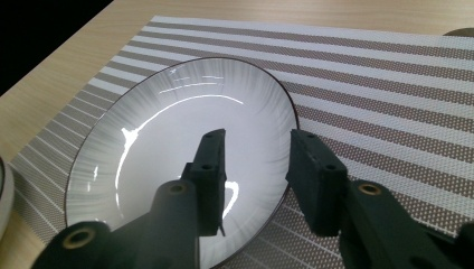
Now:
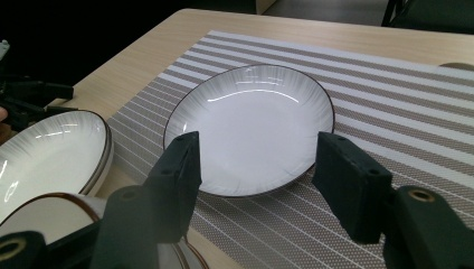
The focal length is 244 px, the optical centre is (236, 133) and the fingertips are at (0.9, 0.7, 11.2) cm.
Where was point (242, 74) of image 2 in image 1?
[179, 74]
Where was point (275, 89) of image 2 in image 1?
[224, 91]
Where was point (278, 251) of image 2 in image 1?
out of view
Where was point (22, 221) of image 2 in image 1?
out of view
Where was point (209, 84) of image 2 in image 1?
[137, 92]
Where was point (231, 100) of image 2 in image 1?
[169, 110]
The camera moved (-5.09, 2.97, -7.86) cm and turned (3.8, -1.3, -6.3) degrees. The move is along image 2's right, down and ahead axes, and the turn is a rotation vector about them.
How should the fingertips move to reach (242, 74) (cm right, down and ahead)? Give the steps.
In image 1: (179, 74)
Lens distortion: small
With the camera's turn undone = (179, 74) rotated by (-3.8, 1.3, 6.3) degrees = (191, 86)
Disparity in x = 191 - 242 = -51 px
Pixels from centre = 191 - 236 = -45 px
Depth = (focal length × move right - pixels from centre × move ahead) / disparity = (244 × (-5.09) - (-45) × (-7.86)) / (-51) = (-1241.96 - 353.7) / (-51) = -1595.66 / (-51) = 31.3 cm
Right of the camera = (x - centre x) × depth / focal length = (242 - 236) × 31.3 / 244 = 0.8 cm
Down from the camera = (y - centre y) × depth / focal length = (74 - 133) × 31.3 / 244 = -7.6 cm
From the fingertips = (right, down, depth) - fingertips = (0.8, -7.6, 31.3) - (0.9, 0.7, 11.2) = (-0.1, -8.3, 20.1) cm
Would the fingertips close on that exact spot? no
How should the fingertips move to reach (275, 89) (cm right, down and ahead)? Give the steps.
In image 1: (224, 91)
Lens distortion: small
With the camera's turn undone = (224, 91) rotated by (-3.8, 1.3, 6.3) degrees = (233, 107)
Disparity in x = 233 - 275 = -42 px
Pixels from centre = 233 - 236 = -3 px
Depth = (focal length × move right - pixels from centre × move ahead) / disparity = (244 × (-5.09) - (-3) × (-7.86)) / (-42) = (-1241.96 - 23.58) / (-42) = -1265.54 / (-42) = 30.1 cm
Right of the camera = (x - centre x) × depth / focal length = (275 - 236) × 30.1 / 244 = 4.8 cm
Down from the camera = (y - centre y) × depth / focal length = (89 - 133) × 30.1 / 244 = -5.4 cm
From the fingertips = (right, down, depth) - fingertips = (4.8, -5.4, 30.1) - (0.9, 0.7, 11.2) = (3.9, -6.1, 18.9) cm
Would the fingertips close on that exact spot? no
